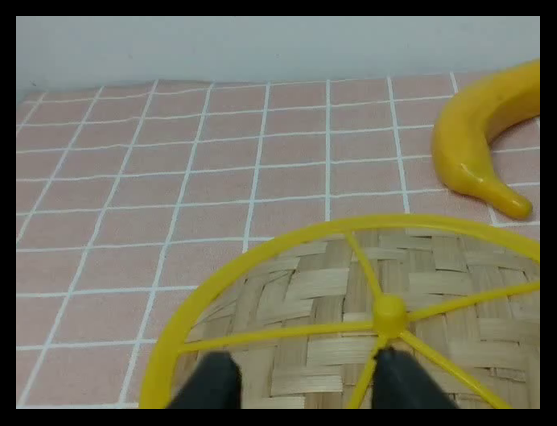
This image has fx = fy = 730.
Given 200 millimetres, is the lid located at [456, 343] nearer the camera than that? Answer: no
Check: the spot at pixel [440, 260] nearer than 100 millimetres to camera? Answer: no
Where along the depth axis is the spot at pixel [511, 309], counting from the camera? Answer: 313 millimetres
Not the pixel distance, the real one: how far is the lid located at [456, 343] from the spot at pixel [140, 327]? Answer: 160 millimetres
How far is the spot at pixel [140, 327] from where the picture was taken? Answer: 368 millimetres
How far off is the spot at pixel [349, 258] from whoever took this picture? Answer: 356 millimetres
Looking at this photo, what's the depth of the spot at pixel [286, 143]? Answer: 499 millimetres
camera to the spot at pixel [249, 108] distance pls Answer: 546 millimetres
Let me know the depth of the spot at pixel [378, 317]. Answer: 295 millimetres
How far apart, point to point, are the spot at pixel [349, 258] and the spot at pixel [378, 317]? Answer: 65 millimetres
